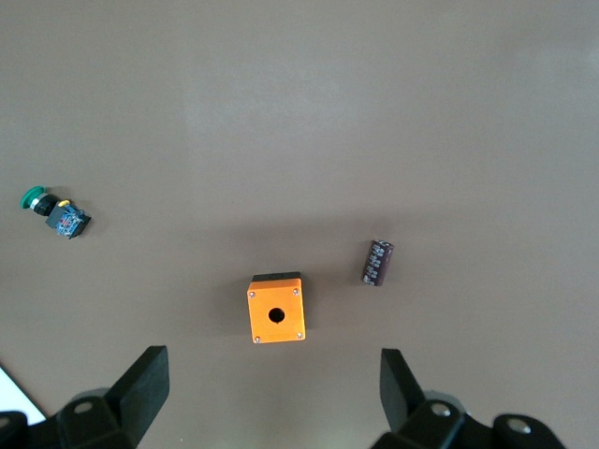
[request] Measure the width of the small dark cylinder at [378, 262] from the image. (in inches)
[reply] 1.2
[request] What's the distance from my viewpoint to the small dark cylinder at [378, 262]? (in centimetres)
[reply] 51.0
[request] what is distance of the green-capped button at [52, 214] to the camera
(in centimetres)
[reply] 49.1
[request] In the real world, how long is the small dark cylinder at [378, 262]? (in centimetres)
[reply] 6.6
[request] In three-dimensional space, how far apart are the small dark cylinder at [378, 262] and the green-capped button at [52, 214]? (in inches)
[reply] 17.9
